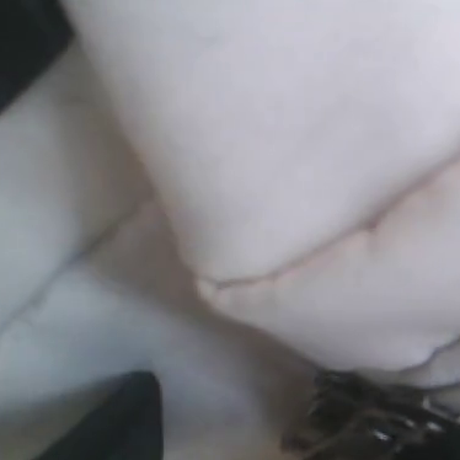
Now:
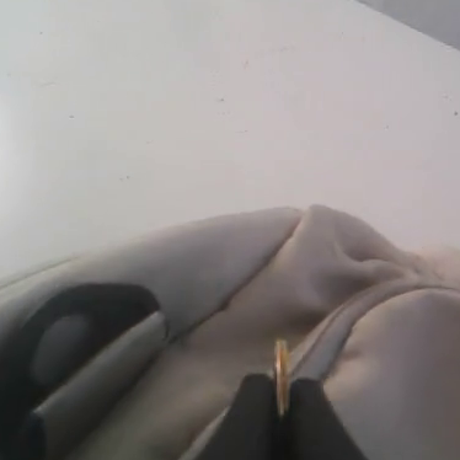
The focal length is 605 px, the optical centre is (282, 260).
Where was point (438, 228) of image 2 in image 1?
out of view
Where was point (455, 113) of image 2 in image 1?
out of view
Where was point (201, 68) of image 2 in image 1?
out of view
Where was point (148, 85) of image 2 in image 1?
out of view
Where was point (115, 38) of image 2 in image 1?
out of view
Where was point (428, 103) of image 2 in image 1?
out of view
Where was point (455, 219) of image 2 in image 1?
out of view
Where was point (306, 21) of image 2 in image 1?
out of view
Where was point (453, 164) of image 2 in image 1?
out of view
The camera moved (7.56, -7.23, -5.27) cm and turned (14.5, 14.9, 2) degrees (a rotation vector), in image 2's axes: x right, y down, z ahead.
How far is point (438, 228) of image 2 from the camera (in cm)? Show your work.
In image 1: out of view, so can't triangulate
Depth by eye ≈ 40.0 cm
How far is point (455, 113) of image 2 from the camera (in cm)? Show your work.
In image 1: out of view, so can't triangulate
Depth by eye ≈ 47.6 cm
